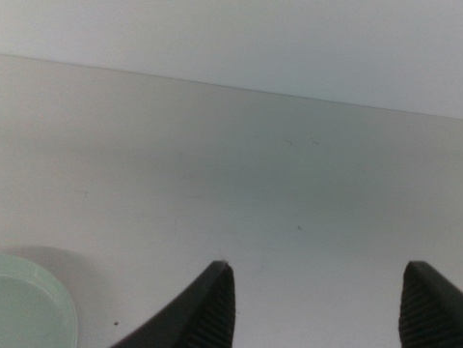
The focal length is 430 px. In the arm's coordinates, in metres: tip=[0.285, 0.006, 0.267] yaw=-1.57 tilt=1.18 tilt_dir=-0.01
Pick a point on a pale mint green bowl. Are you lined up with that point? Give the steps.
Pale mint green bowl: pixel (33, 319)
Going straight down, the gripper lands: below the image
Gap right in the image ≈ -0.218 m
Gap up in the image ≈ 0.119 m
Image right, in the arm's axes = (cos(yaw), sin(yaw)) = (cos(-1.57), sin(-1.57)) = (0.001, -1.000)
Image up, in the arm's axes = (-sin(yaw), cos(yaw)) = (1.000, 0.001)
Move = gap right * image right + gap up * image up = -0.218 * (0.001, -1.000) + 0.119 * (1.000, 0.001) = (0.119, 0.218) m
New position = tip + move = (0.285, 0.006) + (0.119, 0.218) = (0.404, 0.224) m
Length of the move = sqrt(0.119^2 + 0.218^2) = 0.248 m
Lined up (within 0.02 m)? 0.248 >= 0.02, so no
